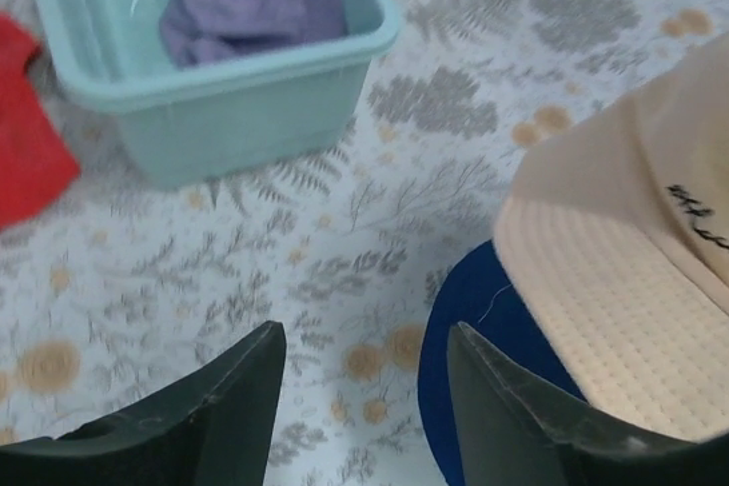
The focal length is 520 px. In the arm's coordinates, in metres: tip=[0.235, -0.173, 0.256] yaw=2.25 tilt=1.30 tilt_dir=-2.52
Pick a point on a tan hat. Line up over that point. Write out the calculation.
Tan hat: pixel (648, 239)
Where the gripper would land: (307, 434)
Offset right in the picture ≈ 0.119 m
Offset up in the picture ≈ 0.052 m
Picture right, in the arm's axes = (cos(yaw), sin(yaw)) = (cos(2.25), sin(2.25)) = (-0.628, 0.778)
Picture up, in the arm's axes = (-sin(yaw), cos(yaw)) = (-0.778, -0.628)
Move = offset right × picture right + offset up × picture up = 0.119 × (-0.628, 0.778) + 0.052 × (-0.778, -0.628) = (-0.115, 0.060) m
New position = tip + move = (0.235, -0.173) + (-0.115, 0.060) = (0.120, -0.113) m
Distance to move = √((-0.115)² + 0.060²) = 0.130 m
Lined up to begin with (within 0.02 m)? 0.130 ≥ 0.02, so no
